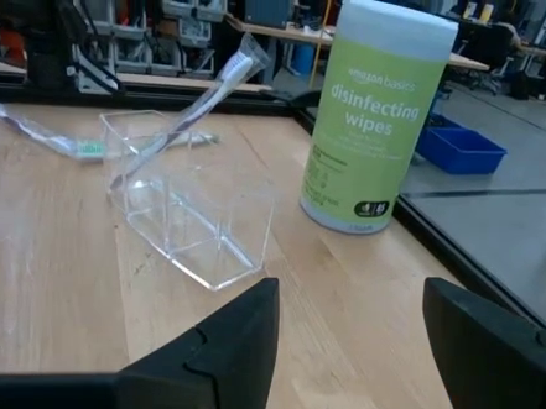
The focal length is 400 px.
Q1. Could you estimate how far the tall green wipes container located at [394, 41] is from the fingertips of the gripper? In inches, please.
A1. 10.8 in.

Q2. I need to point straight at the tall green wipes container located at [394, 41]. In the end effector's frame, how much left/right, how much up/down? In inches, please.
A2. Right 2.2 in, up 3.2 in.

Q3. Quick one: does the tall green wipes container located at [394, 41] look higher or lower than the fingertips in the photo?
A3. Higher.

